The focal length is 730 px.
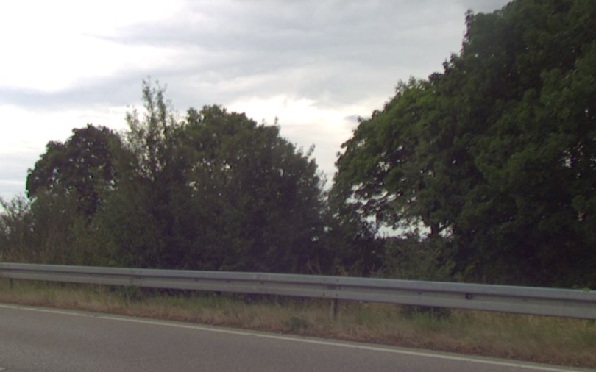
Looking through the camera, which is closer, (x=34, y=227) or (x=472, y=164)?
(x=34, y=227)

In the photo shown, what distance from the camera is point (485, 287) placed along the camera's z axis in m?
9.25

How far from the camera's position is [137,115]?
51.1ft

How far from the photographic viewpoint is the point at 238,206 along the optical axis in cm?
1309

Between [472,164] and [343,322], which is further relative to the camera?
[472,164]

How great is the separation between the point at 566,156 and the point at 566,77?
7.14 feet

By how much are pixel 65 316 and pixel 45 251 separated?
229 inches

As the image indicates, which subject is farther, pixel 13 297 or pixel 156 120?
pixel 156 120

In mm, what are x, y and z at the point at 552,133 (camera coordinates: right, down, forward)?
(7766, -1562, 24187)

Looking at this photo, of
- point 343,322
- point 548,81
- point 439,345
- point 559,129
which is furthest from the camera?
point 548,81

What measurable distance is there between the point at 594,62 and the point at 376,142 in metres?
15.5

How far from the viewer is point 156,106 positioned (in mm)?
15940

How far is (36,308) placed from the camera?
43.0 ft

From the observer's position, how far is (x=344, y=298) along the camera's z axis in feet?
33.9

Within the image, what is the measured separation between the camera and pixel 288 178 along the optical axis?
46.5 feet

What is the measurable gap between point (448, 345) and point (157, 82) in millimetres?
9642

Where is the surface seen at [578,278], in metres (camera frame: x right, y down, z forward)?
(7.93, 2.60, 22.26)

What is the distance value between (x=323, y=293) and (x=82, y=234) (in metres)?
8.23

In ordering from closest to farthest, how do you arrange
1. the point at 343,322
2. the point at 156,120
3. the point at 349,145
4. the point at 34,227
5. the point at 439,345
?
the point at 439,345
the point at 343,322
the point at 156,120
the point at 34,227
the point at 349,145

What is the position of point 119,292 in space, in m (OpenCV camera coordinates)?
(-3.69, 2.13, 14.79)

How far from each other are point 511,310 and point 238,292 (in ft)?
13.8

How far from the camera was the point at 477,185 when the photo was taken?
2470 centimetres

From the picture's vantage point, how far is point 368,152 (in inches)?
1422
